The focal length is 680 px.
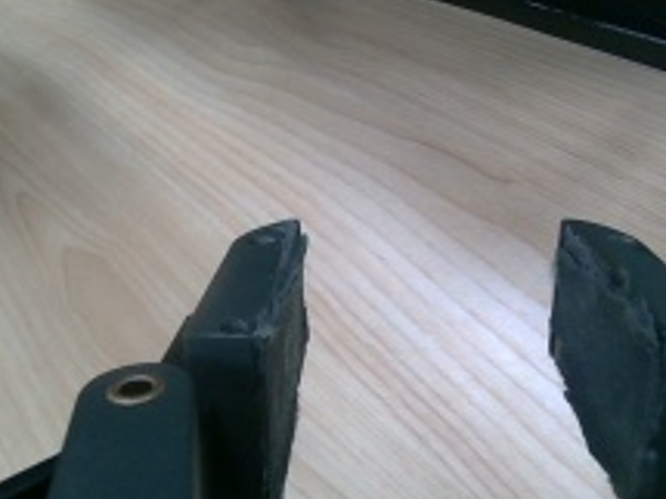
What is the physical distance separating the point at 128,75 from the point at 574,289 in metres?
0.313

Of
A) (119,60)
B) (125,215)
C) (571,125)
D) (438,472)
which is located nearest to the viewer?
(438,472)

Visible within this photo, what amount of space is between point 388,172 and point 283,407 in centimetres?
17.8

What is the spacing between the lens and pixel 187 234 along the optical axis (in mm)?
278

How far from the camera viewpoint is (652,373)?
7.2 cm

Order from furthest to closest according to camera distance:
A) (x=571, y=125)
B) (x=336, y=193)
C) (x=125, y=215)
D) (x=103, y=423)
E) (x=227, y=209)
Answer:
(x=125, y=215), (x=227, y=209), (x=336, y=193), (x=571, y=125), (x=103, y=423)

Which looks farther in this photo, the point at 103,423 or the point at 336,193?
the point at 336,193

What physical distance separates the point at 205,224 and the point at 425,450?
133 mm

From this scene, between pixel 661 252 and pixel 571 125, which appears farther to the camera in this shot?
pixel 571 125

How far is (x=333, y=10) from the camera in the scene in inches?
12.42

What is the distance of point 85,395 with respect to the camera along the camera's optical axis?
0.069 meters

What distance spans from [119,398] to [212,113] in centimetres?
25.7

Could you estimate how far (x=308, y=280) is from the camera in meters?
0.240

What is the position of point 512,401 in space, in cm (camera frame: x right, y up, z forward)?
(5.1, -4.3, 18.9)

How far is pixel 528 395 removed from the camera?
0.188 metres

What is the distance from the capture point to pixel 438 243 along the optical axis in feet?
0.741

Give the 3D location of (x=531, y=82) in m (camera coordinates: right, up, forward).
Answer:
(0.074, 0.062, 0.245)

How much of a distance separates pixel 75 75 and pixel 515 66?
24.7 centimetres

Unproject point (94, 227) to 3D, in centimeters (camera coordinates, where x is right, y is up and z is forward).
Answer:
(-10.5, 1.0, 30.4)

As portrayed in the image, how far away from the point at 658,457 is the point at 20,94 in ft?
1.312

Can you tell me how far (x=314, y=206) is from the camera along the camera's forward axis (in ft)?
0.846

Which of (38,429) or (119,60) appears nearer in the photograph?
(38,429)

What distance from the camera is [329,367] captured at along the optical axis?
21.9cm
